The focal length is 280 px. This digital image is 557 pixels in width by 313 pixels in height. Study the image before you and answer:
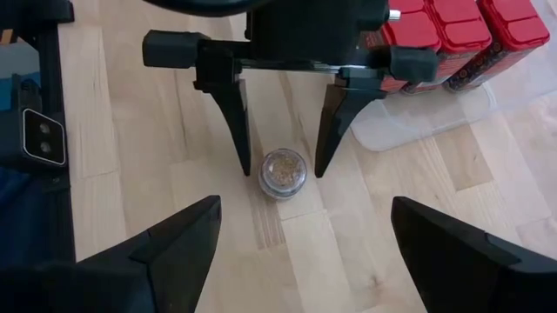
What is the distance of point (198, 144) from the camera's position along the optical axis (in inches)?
11.32

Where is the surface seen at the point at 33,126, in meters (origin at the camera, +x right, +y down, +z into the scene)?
(-0.207, -0.026, 0.235)

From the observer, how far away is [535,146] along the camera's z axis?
319mm

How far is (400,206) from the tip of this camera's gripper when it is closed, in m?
0.034

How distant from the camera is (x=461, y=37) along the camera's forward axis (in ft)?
0.796

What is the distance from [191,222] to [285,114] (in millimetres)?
237

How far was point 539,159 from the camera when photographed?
12.41 inches

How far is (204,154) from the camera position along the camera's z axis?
11.23 inches

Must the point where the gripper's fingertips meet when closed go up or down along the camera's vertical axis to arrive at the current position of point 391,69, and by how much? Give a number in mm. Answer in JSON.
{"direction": "up", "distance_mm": 74}

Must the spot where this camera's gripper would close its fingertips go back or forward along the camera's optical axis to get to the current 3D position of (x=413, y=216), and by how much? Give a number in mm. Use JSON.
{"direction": "back", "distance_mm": 19}

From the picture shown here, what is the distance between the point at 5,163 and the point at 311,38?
26.0 cm

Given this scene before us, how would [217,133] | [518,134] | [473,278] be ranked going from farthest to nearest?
[518,134] → [217,133] → [473,278]

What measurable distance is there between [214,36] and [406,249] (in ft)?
1.006

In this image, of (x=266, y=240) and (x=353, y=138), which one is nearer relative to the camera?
(x=266, y=240)

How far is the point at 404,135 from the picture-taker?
309mm

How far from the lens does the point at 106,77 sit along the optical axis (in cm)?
29.8

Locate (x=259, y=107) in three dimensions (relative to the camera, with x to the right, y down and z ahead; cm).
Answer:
(-2.0, -5.3, 30.4)

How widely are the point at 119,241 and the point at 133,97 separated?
0.145 meters

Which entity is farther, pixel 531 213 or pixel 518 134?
pixel 518 134

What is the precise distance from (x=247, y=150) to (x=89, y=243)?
6.98 inches

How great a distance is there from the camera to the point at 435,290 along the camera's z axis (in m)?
0.081

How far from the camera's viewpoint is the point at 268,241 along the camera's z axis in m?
0.268

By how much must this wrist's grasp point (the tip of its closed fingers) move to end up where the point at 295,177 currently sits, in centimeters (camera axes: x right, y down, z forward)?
(0.3, -0.2, 12.0)

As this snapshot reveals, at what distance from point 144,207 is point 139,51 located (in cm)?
17.2

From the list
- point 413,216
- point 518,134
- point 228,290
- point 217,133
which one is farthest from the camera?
point 518,134

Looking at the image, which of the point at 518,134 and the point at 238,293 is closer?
the point at 238,293

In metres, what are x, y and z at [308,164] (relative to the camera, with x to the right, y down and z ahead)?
(0.031, 0.008, 0.292)
